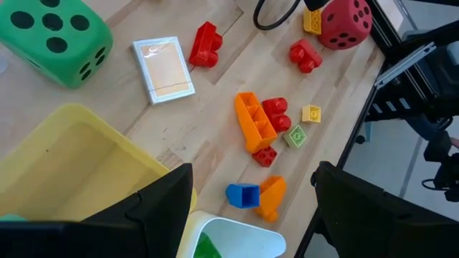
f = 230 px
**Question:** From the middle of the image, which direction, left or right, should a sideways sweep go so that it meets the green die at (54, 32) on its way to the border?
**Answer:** left

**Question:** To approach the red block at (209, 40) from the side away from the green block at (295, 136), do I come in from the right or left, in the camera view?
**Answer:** left

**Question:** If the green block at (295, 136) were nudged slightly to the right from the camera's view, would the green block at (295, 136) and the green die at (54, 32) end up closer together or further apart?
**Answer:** further apart

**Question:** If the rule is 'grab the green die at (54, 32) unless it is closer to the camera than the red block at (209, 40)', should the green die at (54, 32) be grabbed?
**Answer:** no

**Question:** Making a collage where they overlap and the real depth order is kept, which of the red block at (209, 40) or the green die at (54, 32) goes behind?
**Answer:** the red block

